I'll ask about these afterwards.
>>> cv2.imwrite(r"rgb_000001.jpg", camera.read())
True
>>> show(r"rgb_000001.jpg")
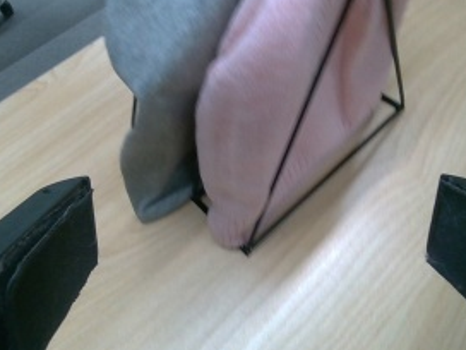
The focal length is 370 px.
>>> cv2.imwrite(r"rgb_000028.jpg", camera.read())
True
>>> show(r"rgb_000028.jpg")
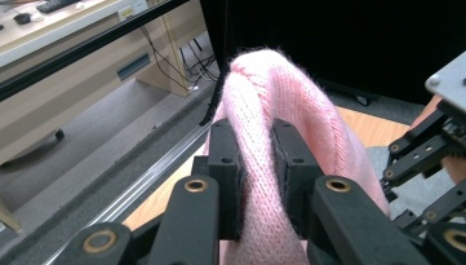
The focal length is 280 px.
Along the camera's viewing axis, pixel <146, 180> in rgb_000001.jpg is 0.264 m out.
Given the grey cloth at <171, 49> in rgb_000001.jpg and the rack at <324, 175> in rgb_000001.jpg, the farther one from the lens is the rack.
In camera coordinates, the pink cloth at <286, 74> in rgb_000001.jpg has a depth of 0.184 m.
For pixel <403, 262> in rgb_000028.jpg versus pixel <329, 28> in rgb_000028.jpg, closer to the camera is pixel <403, 262> in rgb_000028.jpg.
